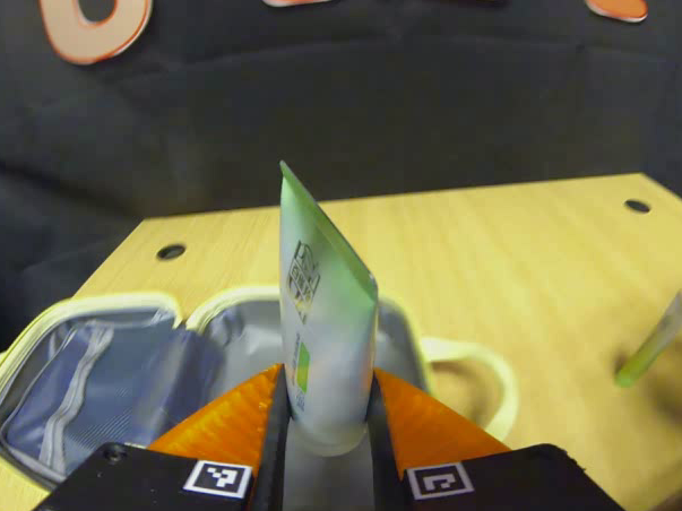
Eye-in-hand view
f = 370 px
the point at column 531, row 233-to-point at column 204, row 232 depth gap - 130 mm
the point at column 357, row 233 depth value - 574 mm
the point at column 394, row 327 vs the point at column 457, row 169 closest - The point at column 394, row 327
